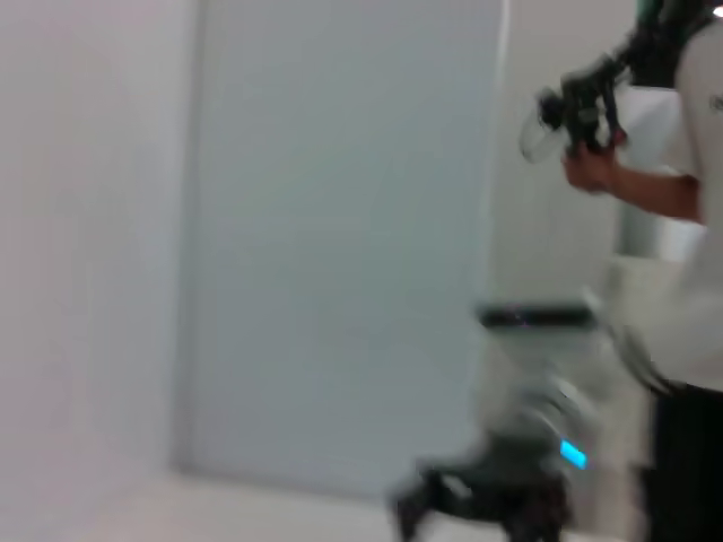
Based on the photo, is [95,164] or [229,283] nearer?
[95,164]

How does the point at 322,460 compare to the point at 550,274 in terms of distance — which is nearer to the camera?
the point at 322,460

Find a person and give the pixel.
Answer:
(703, 271)

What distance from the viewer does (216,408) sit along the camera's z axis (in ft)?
2.998

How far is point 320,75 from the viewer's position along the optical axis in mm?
888

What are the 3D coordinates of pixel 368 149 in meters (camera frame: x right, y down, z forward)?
(0.019, -0.160, 0.882)

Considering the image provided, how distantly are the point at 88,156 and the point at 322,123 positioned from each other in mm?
304

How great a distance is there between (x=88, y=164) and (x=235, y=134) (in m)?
0.240

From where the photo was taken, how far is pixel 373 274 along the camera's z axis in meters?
0.883

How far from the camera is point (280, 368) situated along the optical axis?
0.901 metres

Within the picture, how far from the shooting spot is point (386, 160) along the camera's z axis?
0.880 m

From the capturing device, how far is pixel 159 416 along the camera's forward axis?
870mm

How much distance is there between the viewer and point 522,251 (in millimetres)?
1784

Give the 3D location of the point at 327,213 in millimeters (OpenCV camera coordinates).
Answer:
(-35, -79, 891)

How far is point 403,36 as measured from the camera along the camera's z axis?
875 mm

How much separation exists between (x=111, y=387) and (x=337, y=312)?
11.25 inches

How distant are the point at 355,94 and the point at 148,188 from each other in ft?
0.936

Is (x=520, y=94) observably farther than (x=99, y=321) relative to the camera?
Yes
